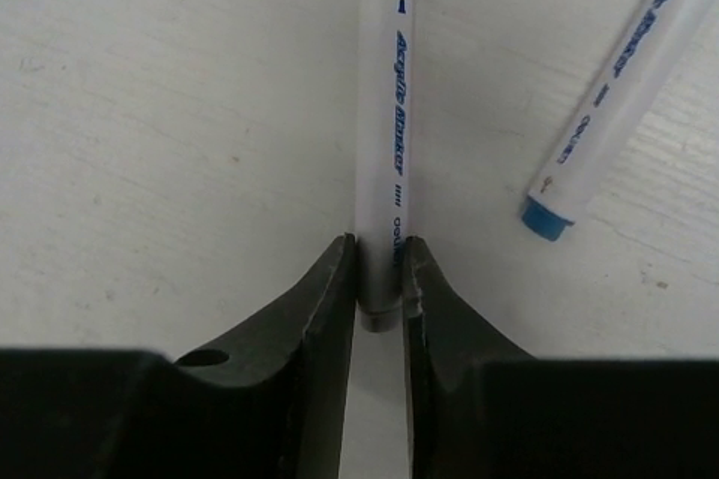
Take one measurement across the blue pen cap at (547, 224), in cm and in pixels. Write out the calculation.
Actual size ≈ 1.0 cm
Edge pixels: (524, 209), (562, 233)
Size in the image = √((562 - 524)² + (233 - 209)²) = 45 px
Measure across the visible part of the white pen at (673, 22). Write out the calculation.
Actual size ≈ 1.3 cm
Edge pixels: (643, 3), (693, 34)
Size in the image = √((693 - 643)² + (34 - 3)²) = 59 px
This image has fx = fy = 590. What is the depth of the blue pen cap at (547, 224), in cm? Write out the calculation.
Depth = focal length × actual size / size in the image = 590 × 1.0 / 45 = 13.1 cm
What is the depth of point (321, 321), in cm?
9.2
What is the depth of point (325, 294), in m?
0.105
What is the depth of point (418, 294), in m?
0.105
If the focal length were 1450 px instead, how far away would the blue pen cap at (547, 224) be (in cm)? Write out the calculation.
Depth = focal length × actual size / size in the image = 1450 × 1.0 / 45 = 32.2 cm
